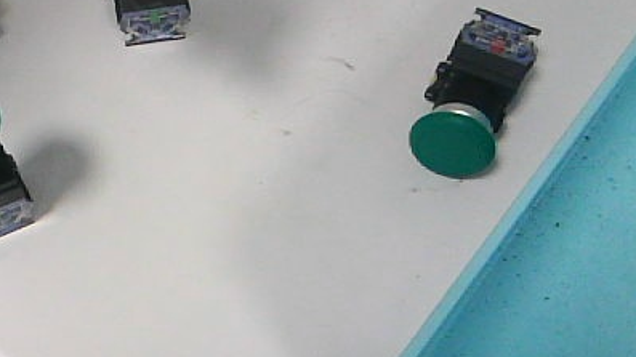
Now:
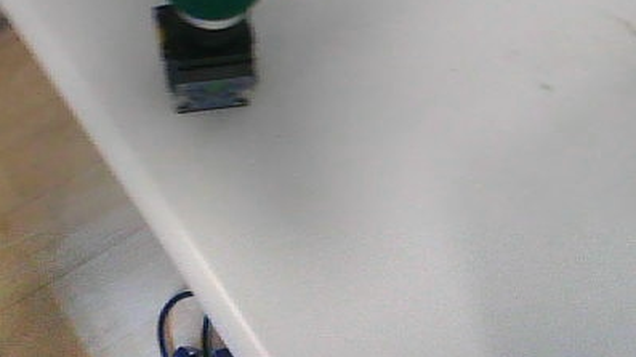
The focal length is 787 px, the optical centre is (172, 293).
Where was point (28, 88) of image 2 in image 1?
out of view
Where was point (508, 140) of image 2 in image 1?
[267, 186]
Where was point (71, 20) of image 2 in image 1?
out of view
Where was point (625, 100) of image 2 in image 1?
[352, 124]
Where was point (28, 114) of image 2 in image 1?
out of view
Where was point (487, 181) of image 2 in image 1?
[260, 226]
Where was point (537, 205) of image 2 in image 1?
[308, 234]
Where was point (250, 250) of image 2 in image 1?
[71, 351]
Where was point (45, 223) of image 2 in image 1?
out of view
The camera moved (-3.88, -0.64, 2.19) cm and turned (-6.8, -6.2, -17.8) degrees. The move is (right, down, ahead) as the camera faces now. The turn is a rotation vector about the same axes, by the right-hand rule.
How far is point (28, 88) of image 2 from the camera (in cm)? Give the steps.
Match in image 1: out of view, so can't triangulate
Depth ≈ 121.2 cm
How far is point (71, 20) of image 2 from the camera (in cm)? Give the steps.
Match in image 1: out of view, so can't triangulate
Depth ≈ 35.9 cm
